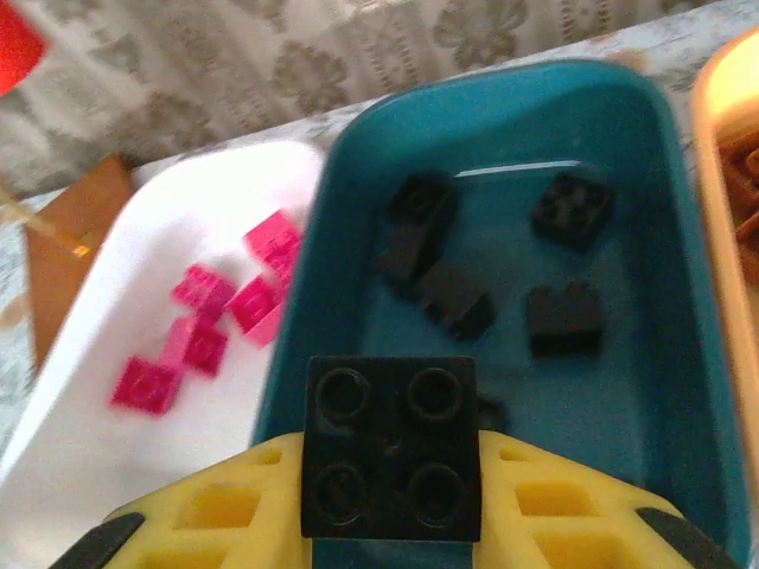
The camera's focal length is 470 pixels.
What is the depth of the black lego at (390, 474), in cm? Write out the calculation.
Real span: about 3.1 cm
Endpoints: (390, 540), (392, 357)
Span in pixels = sqrt((392 - 390)^2 + (540 - 357)^2) = 183 px
Distance = focal length * real span / span in pixels = 470 * 3.1 / 183 = 8.0 cm
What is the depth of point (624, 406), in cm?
20.0
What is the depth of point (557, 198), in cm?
23.9
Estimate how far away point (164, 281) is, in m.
0.330
